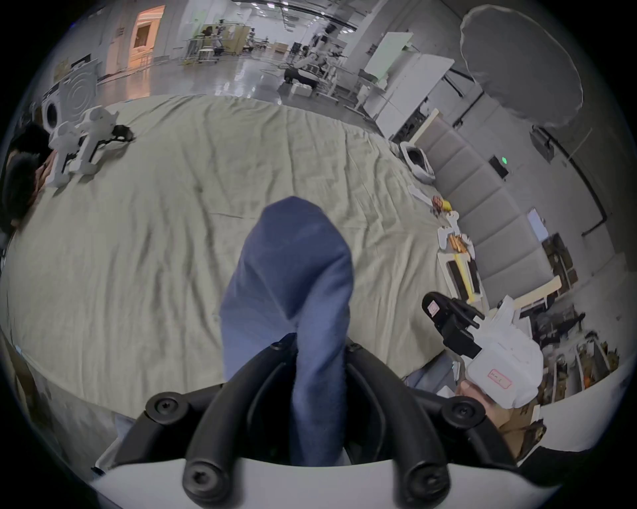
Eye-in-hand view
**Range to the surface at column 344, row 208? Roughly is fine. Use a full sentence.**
From where the picture was taken, the surface at column 344, row 208 is about 46 cm away.

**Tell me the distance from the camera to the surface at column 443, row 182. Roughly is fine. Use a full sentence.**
The picture puts the surface at column 443, row 182 at a depth of 85 cm.

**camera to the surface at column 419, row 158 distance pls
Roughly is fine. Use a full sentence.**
Relative to the camera, the surface at column 419, row 158 sits at a depth of 87 cm.

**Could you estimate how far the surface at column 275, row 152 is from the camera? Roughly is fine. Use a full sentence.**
The distance from the camera to the surface at column 275, row 152 is 47 cm.

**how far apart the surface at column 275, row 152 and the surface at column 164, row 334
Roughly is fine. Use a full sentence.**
distance from the surface at column 275, row 152 to the surface at column 164, row 334 is roughly 49 cm

